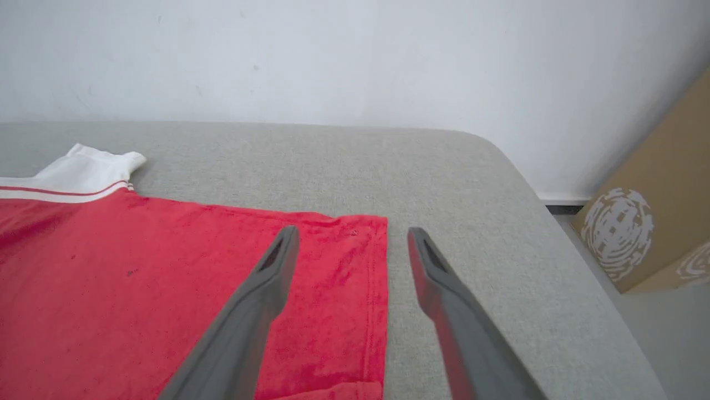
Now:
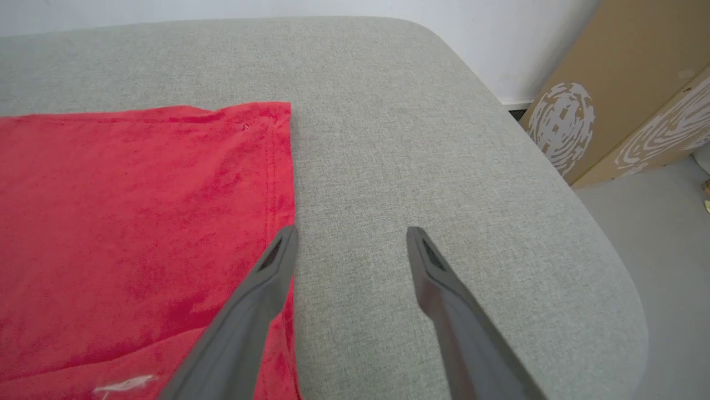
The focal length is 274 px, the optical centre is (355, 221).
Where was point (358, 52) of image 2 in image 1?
[435, 171]
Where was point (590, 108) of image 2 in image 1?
[648, 216]
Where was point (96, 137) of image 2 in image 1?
[254, 227]
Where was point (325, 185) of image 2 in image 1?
[409, 288]
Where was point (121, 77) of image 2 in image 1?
[266, 178]
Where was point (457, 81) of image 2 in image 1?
[517, 203]
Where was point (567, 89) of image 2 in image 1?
[624, 194]
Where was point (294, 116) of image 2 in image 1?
[388, 227]
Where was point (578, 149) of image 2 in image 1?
[636, 254]
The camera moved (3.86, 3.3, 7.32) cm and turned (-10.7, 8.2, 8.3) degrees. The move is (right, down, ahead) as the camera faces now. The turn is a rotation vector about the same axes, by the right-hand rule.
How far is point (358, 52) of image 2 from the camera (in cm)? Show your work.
Same point in image 1: (435, 171)
Lens distortion: small
Corrected for the turn = (435, 171) rotated by (10.7, -8.2, -8.3) degrees = (385, 109)
Shift in y = 109 − 52 = 57 px
Pixels from centre = 109 − 221 = -112 px
Depth = (focal length × move down − pixels from centre × move ahead) / shift = (274 × 3.3 − (-112) × 7.32) / 57 = (904.2 − (-819.84)) / 57 = 1724.04 / 57 = 30.2 cm
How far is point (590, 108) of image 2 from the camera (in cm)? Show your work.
Same point in image 1: (648, 216)
Lens distortion: too large to triangulate
Depth by eye ≈ 60.6 cm
